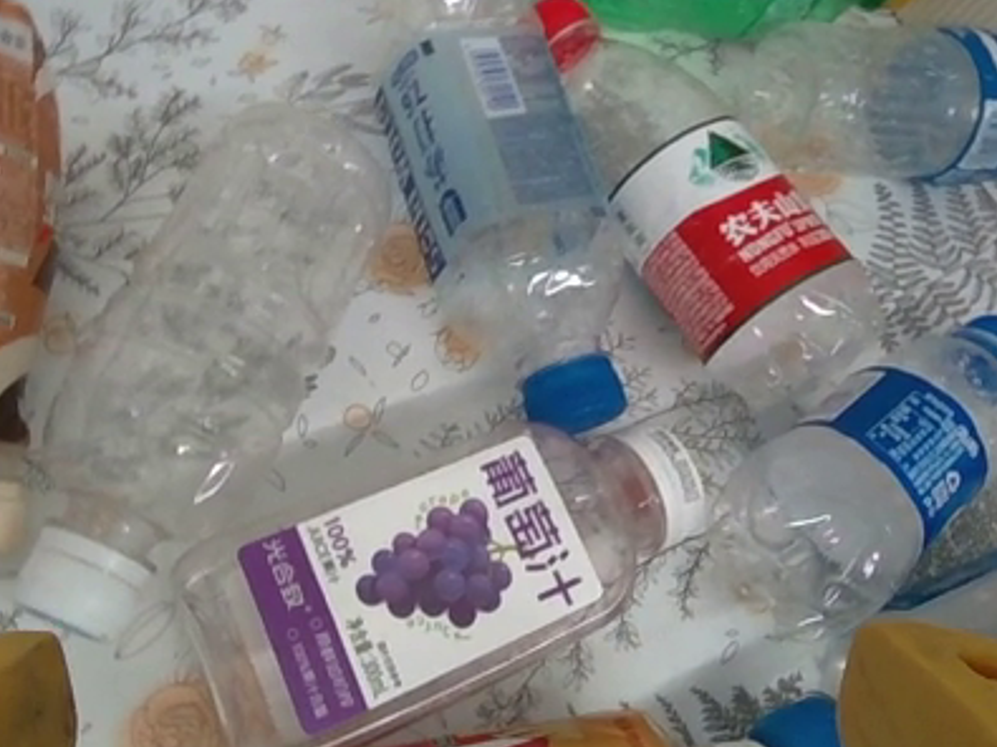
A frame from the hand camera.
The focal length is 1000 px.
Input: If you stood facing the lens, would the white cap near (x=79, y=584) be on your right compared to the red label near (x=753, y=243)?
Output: yes
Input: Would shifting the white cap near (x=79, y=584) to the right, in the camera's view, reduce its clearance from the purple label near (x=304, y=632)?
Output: yes
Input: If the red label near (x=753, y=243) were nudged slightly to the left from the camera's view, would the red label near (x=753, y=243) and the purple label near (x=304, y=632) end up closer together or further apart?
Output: closer together
